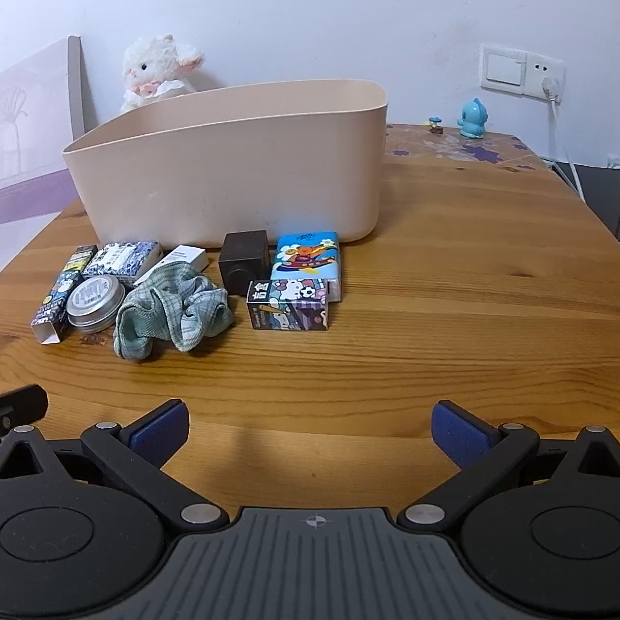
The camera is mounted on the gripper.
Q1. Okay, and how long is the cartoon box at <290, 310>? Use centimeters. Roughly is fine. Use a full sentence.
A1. Taking its longest dimension, the cartoon box at <290, 310> measures about 5 centimeters.

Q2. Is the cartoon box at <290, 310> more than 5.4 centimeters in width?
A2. no

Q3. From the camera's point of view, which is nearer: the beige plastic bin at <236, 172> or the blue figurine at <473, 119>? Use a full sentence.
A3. Between the blue figurine at <473, 119> and the beige plastic bin at <236, 172>, the nearer to the camera turns out to be the beige plastic bin.

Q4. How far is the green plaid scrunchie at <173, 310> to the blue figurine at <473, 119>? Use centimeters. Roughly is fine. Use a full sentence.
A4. The green plaid scrunchie at <173, 310> and the blue figurine at <473, 119> sit about 58 centimeters from each other.

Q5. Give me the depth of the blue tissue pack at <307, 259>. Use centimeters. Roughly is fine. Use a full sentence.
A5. In this image, the depth of the blue tissue pack at <307, 259> is roughly 27 centimeters.

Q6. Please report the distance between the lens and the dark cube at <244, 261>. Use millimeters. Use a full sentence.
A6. In this image, the depth of the dark cube at <244, 261> is roughly 261 millimeters.

